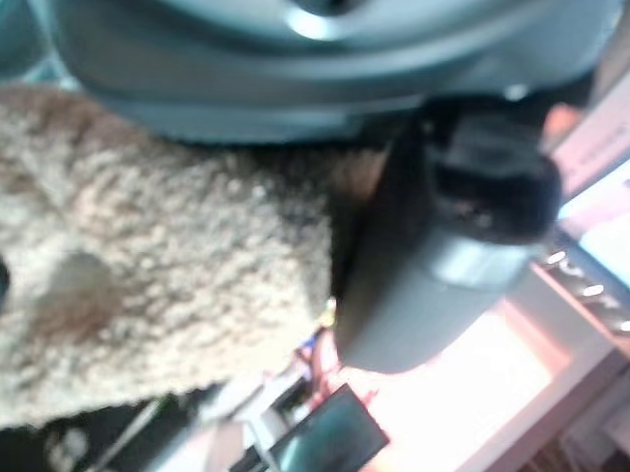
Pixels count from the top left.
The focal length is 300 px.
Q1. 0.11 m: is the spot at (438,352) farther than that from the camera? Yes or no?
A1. No

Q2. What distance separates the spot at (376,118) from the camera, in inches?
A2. About 2 in

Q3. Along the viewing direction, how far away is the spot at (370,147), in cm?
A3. About 7 cm

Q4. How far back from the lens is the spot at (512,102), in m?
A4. About 0.05 m

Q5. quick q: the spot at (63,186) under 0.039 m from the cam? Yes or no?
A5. No

